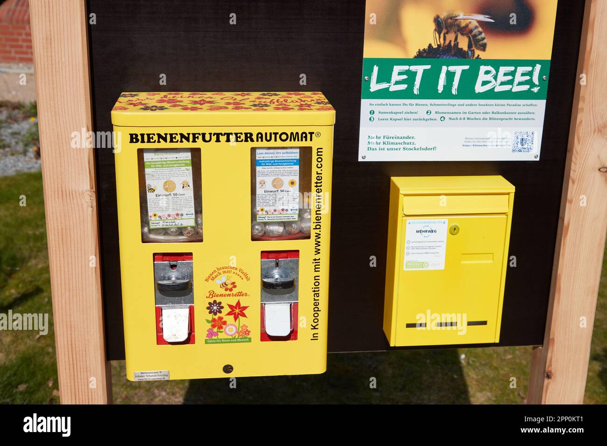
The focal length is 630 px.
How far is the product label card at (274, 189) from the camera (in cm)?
235.4
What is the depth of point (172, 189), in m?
2.309
